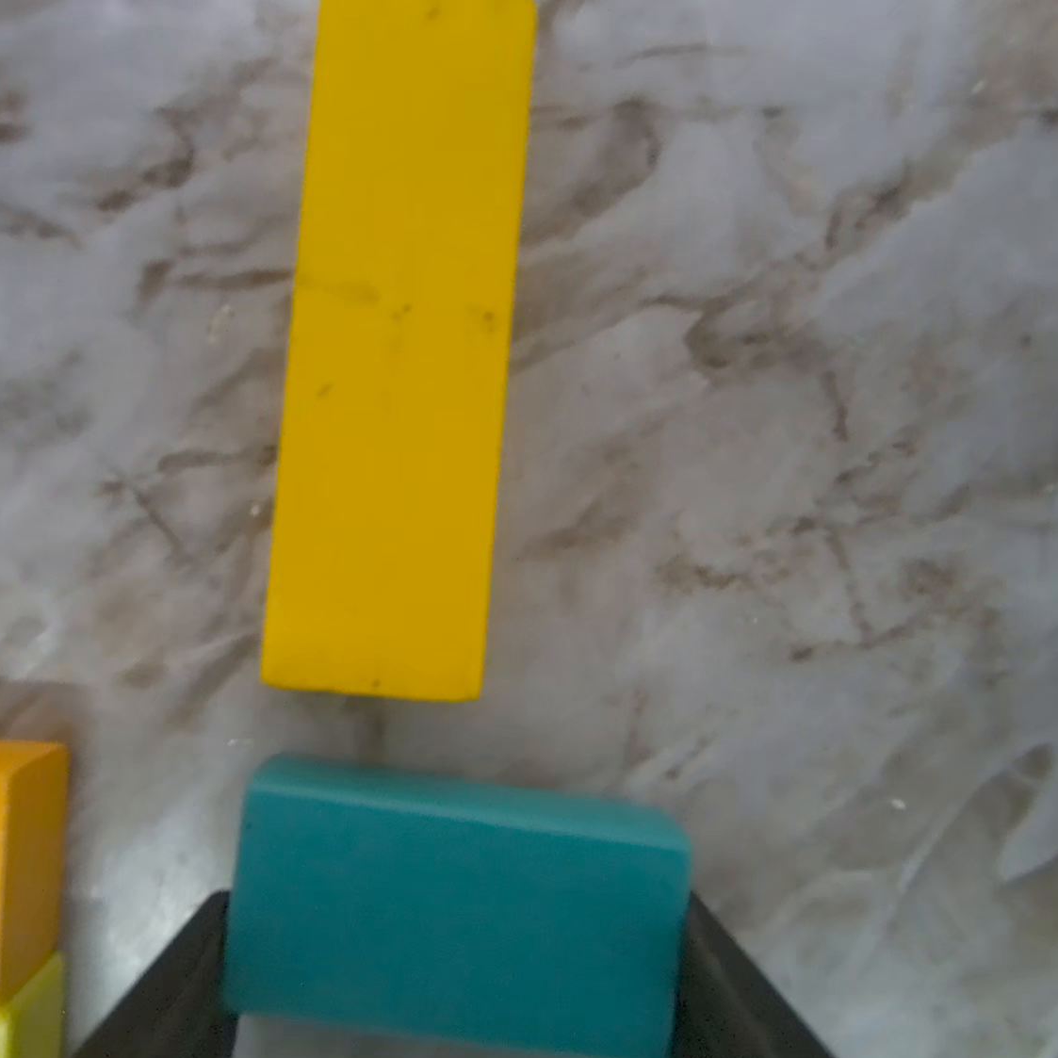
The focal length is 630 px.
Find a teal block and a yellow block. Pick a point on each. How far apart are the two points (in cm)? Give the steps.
Teal block: pixel (442, 908), depth ~ 8.2 cm
Yellow block: pixel (423, 68), depth ~ 8.6 cm
Difference in the image plane ~ 10.4 cm
Depth difference = 8.6 - 8.2 = 0.4 cm
Straight-line distance = sqrt(difference in the image plane**2 + depth difference**2) = sqrt(10.4**2 + 0.4**2) = 10.4 cm
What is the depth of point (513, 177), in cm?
8.7
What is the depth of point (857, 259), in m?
0.103
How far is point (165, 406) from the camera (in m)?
0.098
